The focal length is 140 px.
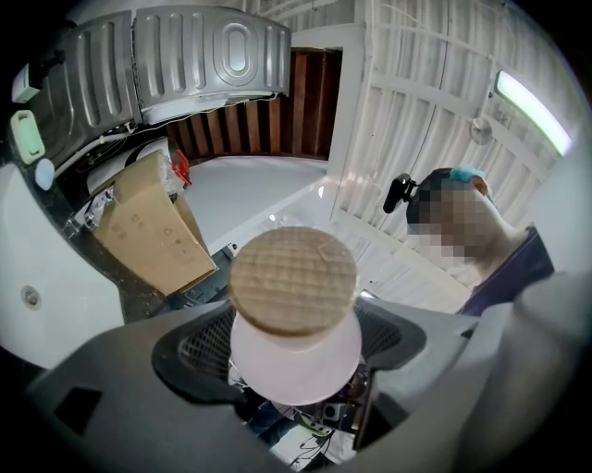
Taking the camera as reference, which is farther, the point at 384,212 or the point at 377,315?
the point at 384,212

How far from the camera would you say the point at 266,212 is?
1129 mm

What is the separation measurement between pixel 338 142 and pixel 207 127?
5.502ft

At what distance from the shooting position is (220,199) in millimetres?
1199

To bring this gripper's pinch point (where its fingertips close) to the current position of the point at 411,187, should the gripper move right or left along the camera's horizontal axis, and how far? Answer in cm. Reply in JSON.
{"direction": "right", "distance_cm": 26.2}

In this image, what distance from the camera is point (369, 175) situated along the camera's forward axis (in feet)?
4.880

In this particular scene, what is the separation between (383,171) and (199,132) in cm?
242.9

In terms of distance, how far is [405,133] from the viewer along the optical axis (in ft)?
3.213

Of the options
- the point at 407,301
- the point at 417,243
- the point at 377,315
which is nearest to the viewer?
the point at 377,315

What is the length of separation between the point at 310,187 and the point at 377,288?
2344 mm

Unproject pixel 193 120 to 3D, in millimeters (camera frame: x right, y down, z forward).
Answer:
(-1354, -1512, 1297)

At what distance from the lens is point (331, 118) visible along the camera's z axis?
133.3 cm

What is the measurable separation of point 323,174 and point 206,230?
142.3 centimetres

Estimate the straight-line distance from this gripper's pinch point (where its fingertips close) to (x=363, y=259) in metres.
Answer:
2.514

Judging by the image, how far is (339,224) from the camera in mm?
2229

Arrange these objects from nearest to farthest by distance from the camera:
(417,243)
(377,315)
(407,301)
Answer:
(377,315)
(417,243)
(407,301)

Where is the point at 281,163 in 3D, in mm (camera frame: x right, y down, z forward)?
(-195, -974, 1816)

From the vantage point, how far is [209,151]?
66.97 inches

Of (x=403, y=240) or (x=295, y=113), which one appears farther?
(x=403, y=240)

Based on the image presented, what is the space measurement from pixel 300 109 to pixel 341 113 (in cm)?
48.0

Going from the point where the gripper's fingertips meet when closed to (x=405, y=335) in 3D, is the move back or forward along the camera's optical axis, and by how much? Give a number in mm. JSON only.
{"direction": "back", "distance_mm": 69}

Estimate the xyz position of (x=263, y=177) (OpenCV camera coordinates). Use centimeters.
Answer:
(-37.0, -63.9, 150.4)

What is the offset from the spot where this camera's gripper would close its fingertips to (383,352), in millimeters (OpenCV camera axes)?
(35, 5, -61)

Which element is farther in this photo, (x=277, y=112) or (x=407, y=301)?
(x=407, y=301)

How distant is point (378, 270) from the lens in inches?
85.71

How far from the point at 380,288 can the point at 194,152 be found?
402.2 cm

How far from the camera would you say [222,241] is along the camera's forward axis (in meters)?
0.911
